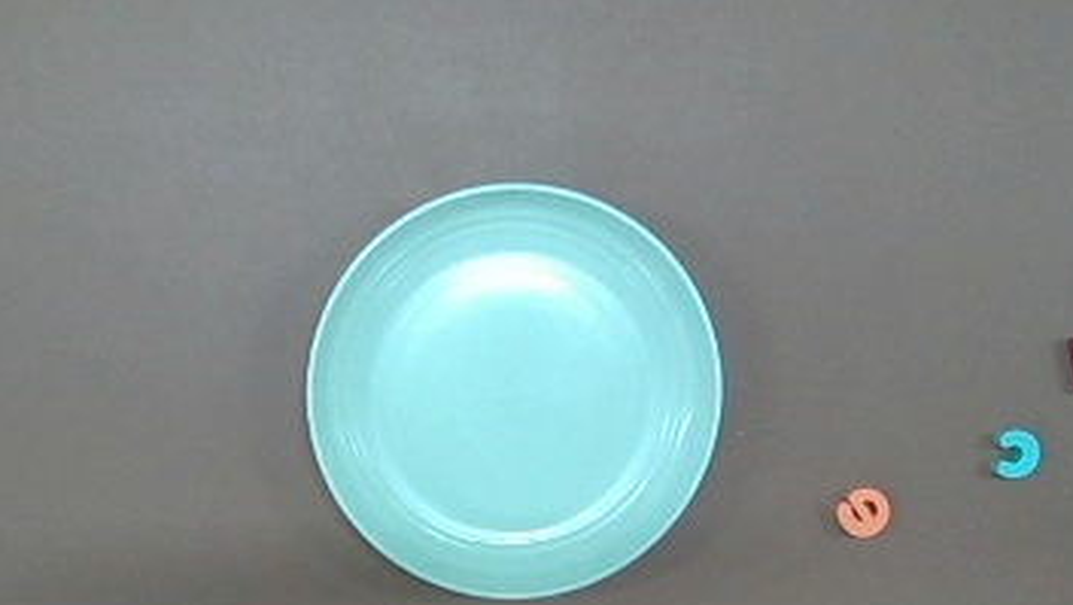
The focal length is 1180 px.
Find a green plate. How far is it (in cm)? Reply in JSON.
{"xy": [515, 366], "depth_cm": 57.5}
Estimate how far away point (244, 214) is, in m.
0.566
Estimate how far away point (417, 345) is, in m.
0.571
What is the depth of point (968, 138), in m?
0.575
